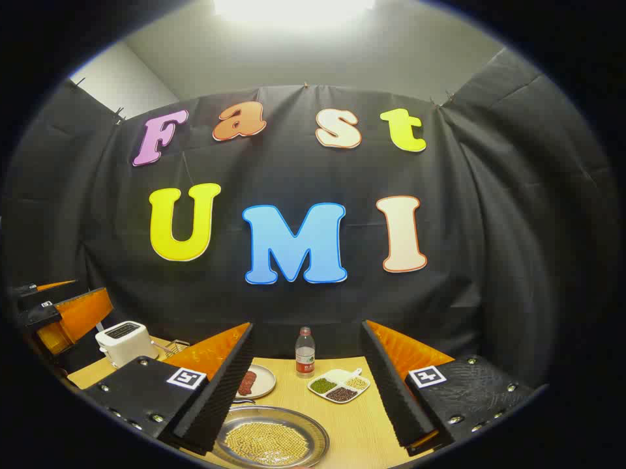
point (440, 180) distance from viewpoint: 0.72 meters
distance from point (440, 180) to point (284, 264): 0.72 meters
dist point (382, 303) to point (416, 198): 0.46 meters
